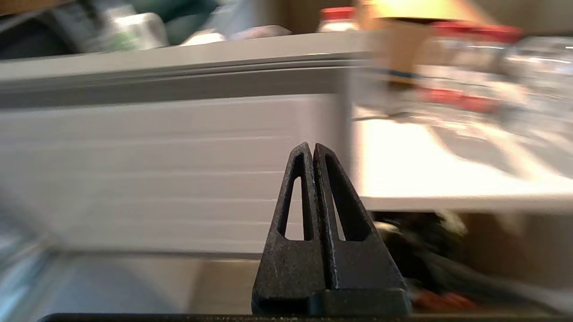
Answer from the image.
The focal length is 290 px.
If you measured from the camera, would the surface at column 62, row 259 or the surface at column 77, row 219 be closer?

The surface at column 77, row 219, I think.

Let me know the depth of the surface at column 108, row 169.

Roughly 35.9 cm from the viewpoint.

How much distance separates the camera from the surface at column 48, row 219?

I'd estimate 45.8 cm.

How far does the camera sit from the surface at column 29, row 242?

I'd say 48.3 cm.

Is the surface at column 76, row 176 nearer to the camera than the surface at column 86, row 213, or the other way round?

The surface at column 76, row 176 sits closer.

